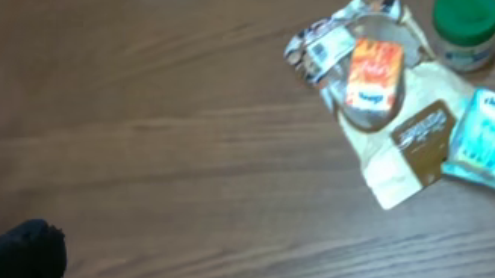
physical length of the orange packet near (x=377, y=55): 74 millimeters
